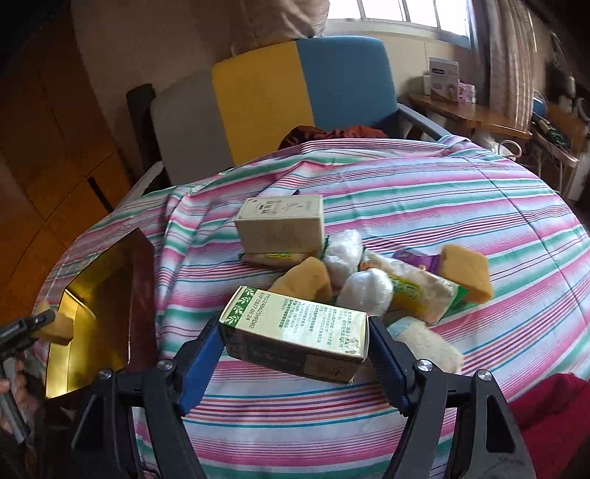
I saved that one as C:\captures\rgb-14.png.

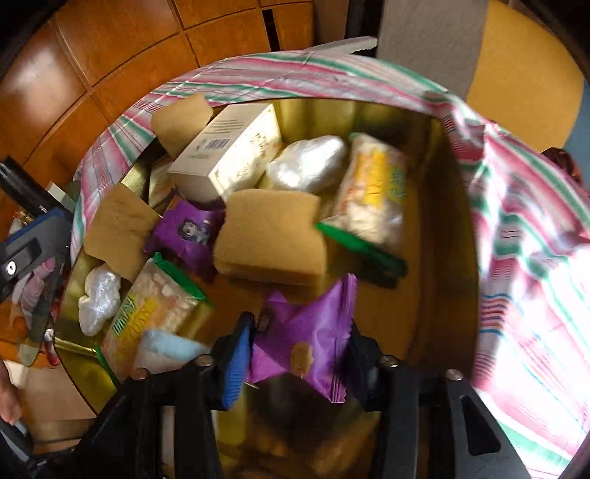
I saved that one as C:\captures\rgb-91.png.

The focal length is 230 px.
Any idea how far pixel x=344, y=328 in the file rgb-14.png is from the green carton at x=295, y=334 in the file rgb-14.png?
22 mm
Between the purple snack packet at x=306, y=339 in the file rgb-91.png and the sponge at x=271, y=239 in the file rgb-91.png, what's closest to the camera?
Looks like the purple snack packet.
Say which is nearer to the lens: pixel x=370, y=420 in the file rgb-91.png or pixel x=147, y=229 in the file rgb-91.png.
Pixel x=370, y=420 in the file rgb-91.png is in front.
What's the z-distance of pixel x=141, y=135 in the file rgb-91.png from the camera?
314 mm from the camera.
